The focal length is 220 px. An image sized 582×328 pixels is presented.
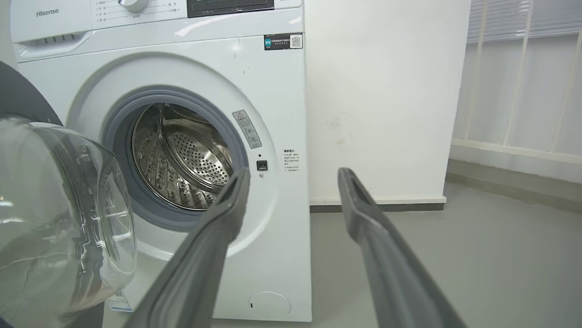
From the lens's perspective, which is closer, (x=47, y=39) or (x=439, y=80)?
(x=47, y=39)

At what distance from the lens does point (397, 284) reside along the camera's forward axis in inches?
2.48

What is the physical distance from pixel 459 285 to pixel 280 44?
0.89 meters

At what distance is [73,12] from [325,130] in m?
0.85

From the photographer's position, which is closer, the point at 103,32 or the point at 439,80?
the point at 103,32

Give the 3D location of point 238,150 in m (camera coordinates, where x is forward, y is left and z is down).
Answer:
(0.472, 0.105, -0.021)

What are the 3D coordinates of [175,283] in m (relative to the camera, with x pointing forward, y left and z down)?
(0.059, 0.030, 0.033)

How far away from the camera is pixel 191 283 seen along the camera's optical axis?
6.1 centimetres

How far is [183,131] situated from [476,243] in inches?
48.68

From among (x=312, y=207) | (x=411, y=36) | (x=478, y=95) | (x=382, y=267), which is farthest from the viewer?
(x=478, y=95)

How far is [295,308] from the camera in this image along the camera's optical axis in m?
0.59

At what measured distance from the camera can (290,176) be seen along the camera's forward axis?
46.2cm

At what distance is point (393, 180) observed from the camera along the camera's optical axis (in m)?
1.07

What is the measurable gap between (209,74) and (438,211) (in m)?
1.19

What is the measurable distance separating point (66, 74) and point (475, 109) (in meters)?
1.83

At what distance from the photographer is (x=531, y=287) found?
665 millimetres

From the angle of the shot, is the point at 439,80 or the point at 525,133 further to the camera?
the point at 525,133

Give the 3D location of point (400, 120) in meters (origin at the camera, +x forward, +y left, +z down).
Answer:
(0.984, -0.490, -0.173)

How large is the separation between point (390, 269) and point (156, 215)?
0.61 metres

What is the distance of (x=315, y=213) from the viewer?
1.14m

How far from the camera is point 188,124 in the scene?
84.7 centimetres

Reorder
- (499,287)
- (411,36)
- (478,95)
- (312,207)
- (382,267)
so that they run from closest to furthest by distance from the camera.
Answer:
(382,267) < (499,287) < (411,36) < (312,207) < (478,95)

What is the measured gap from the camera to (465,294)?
671mm
